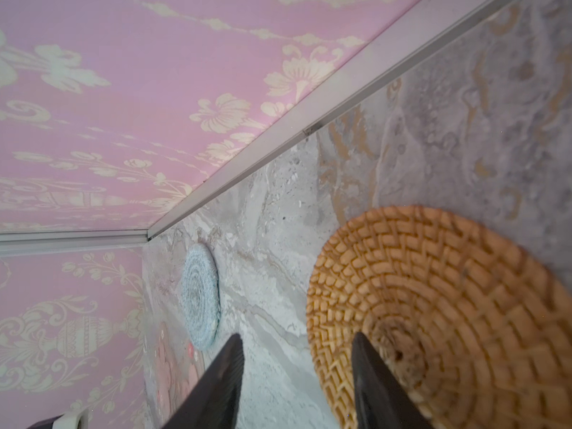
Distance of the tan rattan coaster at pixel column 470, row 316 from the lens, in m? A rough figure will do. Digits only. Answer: 0.07
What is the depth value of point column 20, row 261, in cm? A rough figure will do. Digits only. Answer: 54
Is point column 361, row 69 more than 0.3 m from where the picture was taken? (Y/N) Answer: N
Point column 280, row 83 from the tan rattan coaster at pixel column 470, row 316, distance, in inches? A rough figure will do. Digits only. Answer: 6
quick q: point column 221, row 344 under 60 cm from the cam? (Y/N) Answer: Y
